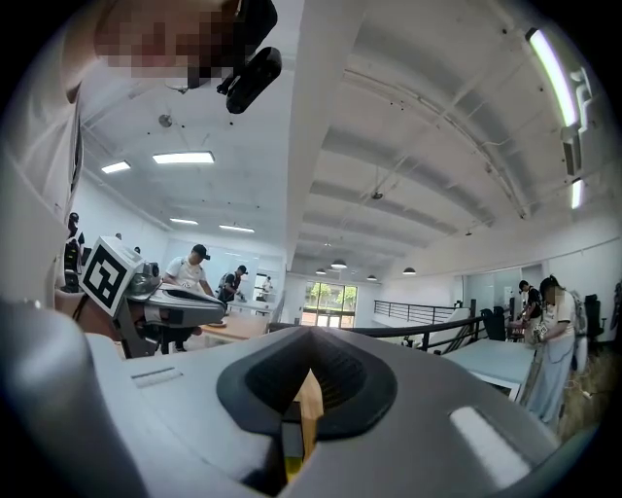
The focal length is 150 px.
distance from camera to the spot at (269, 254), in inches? 213.0 in
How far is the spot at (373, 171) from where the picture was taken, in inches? 105.8 in
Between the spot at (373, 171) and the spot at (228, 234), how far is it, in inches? 206.0 in
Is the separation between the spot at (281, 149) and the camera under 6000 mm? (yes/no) Yes
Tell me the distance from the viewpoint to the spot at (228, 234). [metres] 5.216 m
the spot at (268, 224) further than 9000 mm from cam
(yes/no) No
